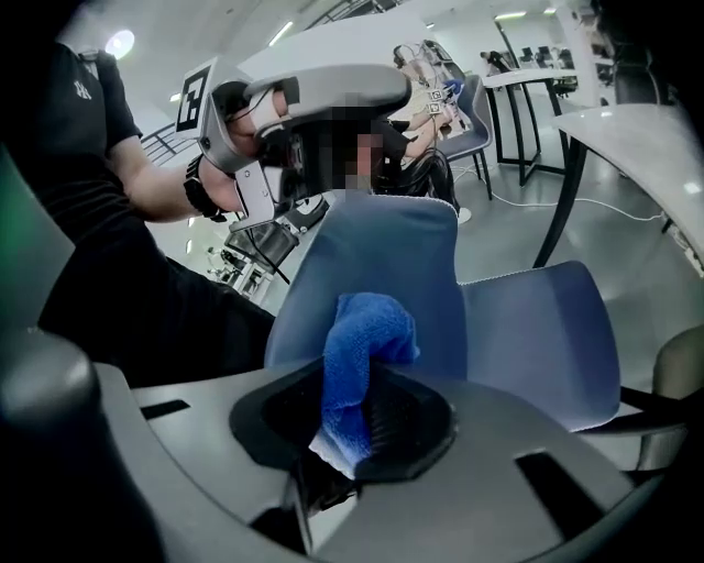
> How far is the blue cloth seen at <364, 329> from where the picture was taken? Reply in plain English.
That's 9 cm.
> The spot at pixel <246, 390> vs the spot at pixel <382, 198>, which is nearer the lens? Reply in plain English.
The spot at pixel <246, 390>, it seems.
> For this image, is the camera closer to the spot at pixel <336, 422> or not, when compared with the spot at pixel <350, 161>? (Y/N)
Y
> Say the depth of the spot at pixel <449, 177>. Reply in plain English.
It's about 83 cm away.
> depth from camera for the spot at pixel <318, 131>
Reply in plain English.
Approximately 10 cm.
> How far does the camera sit from the spot at pixel <245, 176>? Reply in plain English.
Looks like 11 cm.
